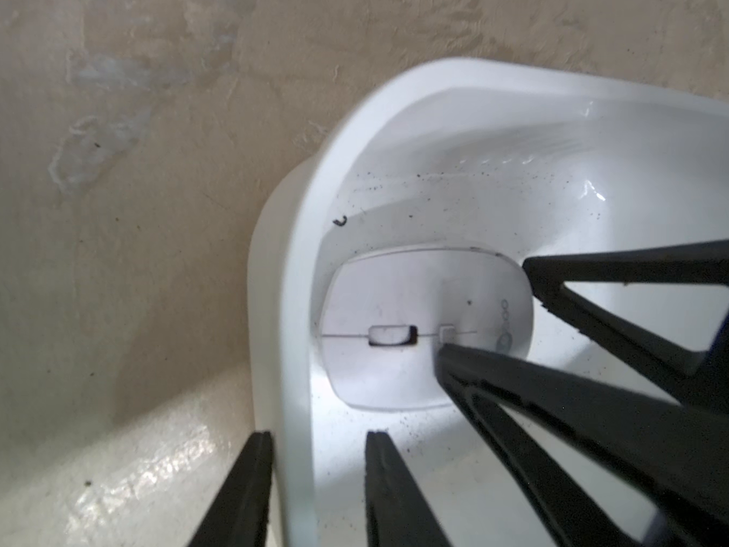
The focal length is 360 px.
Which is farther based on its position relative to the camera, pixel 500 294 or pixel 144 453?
pixel 500 294

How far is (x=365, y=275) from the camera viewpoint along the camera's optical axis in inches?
5.37

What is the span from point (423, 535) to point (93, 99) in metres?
0.122

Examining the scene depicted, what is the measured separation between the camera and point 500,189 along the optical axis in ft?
0.591

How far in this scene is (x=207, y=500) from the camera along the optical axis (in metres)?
0.117

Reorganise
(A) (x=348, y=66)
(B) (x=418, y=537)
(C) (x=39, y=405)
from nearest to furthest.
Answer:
(B) (x=418, y=537) → (C) (x=39, y=405) → (A) (x=348, y=66)

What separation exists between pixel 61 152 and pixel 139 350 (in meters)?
0.055

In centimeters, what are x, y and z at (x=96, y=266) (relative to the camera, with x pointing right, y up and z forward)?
(-7.5, 0.2, 9.3)

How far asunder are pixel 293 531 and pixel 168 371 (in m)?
0.057

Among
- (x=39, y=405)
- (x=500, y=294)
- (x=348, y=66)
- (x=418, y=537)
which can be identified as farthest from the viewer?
(x=500, y=294)

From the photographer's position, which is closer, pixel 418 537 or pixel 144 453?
pixel 418 537

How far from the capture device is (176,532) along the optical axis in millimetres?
113

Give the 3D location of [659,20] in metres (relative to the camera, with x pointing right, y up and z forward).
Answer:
(0.189, 0.154, 0.246)

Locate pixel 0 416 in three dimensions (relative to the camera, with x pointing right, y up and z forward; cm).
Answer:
(-9.4, -3.5, 8.5)

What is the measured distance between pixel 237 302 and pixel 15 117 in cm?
7.4

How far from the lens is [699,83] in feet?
0.941

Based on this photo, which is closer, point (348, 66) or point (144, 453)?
point (144, 453)

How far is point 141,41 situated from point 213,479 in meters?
0.127

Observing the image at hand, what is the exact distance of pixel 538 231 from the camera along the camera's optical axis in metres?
0.197

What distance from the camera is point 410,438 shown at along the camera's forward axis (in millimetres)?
171

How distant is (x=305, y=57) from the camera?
0.119m

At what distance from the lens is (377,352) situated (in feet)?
0.450
